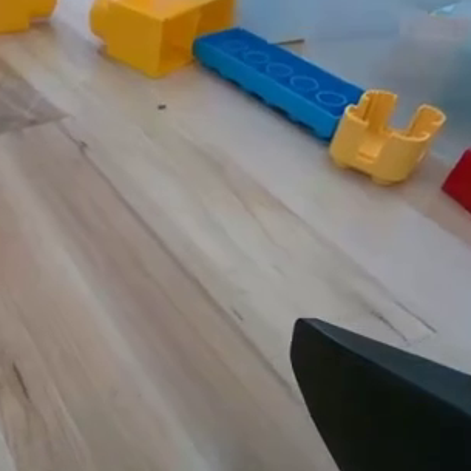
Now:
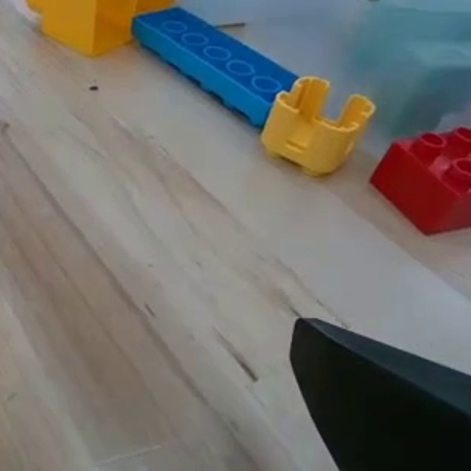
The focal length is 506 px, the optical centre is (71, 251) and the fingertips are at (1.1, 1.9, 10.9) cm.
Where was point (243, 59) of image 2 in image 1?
[306, 75]
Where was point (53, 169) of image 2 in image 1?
[131, 183]
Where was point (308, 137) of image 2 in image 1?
[378, 148]
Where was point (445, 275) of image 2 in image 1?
out of view
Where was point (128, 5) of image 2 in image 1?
[191, 27]
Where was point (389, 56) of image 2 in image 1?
[457, 66]
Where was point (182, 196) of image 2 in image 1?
[256, 207]
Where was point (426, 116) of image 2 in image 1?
out of view
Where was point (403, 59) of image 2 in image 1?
[470, 68]
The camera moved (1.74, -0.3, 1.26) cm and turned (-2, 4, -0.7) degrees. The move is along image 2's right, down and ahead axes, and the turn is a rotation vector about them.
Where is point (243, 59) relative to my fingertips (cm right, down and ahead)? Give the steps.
Same point in image 1: (306, 75)
Lens distortion: small
Without the rotation = (306, 75) rotated by (2, -4, 0.7) degrees = (269, 63)
Shift in x = 269 − 243 = 26 px
Pixels from centre = 269 − 71 = 198 px
Depth = (focal length × move right − pixels from centre × move ahead) ÷ shift = (506 × 1.74 − 198 × 1.26) ÷ 26 = (880.44 − 249.48) ÷ 26 = 630.96 ÷ 26 = 24.3 cm
Right of the camera = (x − centre x) × depth ÷ focal length = (243 − 71) × 24.3 ÷ 506 = 8.3 cm
Down from the camera = (y − centre y) × depth ÷ focal length = (59 − 251) × 24.3 ÷ 506 = -9.2 cm
Offset = (right, down, depth) − fingertips = (8.3, -9.2, 24.3) − (1.1, 1.9, 10.9) = (7.2, -11.1, 13.4) cm
Between the fingers? no
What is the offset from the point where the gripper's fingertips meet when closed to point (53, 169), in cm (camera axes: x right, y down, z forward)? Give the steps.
Same point in image 1: (131, 183)
Lens distortion: small
Without the rotation = (131, 183) rotated by (2, -4, 0.7) degrees = (97, 166)
Shift in x = 97 − 53 = 44 px
Pixels from centre = 97 − 71 = 26 px
Depth = (focal length × move right − pixels from centre × move ahead) ÷ shift = (506 × 1.74 − 26 × 1.26) ÷ 44 = (880.44 − 32.76) ÷ 44 = 847.68 ÷ 44 = 19.3 cm
Right of the camera = (x − centre x) × depth ÷ focal length = (53 − 71) × 19.3 ÷ 506 = -0.7 cm
Down from the camera = (y − centre y) × depth ÷ focal length = (169 − 251) × 19.3 ÷ 506 = -3.1 cm
Offset = (right, down, depth) − fingertips = (-0.7, -3.1, 19.3) − (1.1, 1.9, 10.9) = (-1.8, -5.0, 8.4) cm
Between the fingers? no
